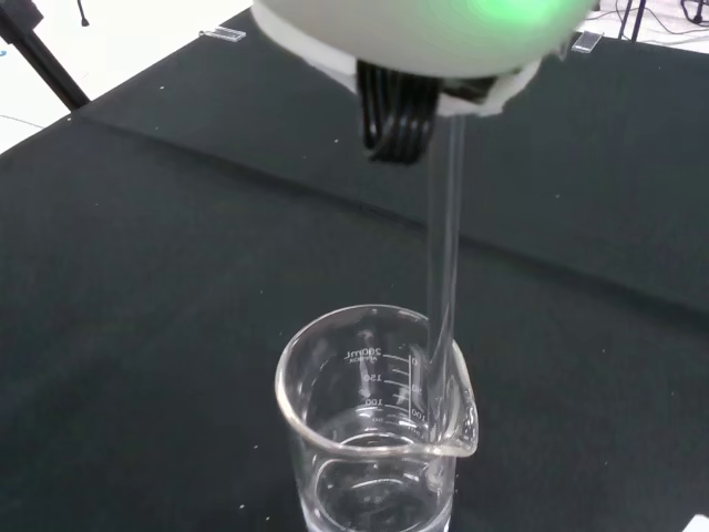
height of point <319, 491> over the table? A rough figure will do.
2 inches

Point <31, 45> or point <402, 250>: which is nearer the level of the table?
point <402, 250>

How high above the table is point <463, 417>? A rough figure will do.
4 inches

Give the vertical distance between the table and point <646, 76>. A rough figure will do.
0 inches

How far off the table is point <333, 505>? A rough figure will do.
2 inches

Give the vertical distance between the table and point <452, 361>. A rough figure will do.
4 inches

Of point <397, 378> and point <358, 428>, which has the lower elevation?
point <358, 428>

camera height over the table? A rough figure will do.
11 inches

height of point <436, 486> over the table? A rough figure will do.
2 inches

